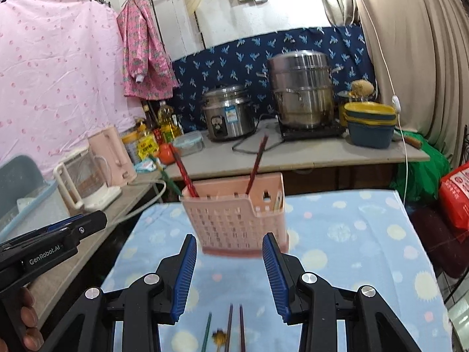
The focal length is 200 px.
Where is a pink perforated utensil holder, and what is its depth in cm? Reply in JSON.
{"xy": [230, 221], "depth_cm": 36.3}
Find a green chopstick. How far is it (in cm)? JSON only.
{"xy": [206, 337], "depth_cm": 26.0}
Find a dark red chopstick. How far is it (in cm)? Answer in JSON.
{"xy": [255, 169], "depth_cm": 35.9}
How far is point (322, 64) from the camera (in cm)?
63.3
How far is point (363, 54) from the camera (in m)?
0.72
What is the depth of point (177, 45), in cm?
108.3
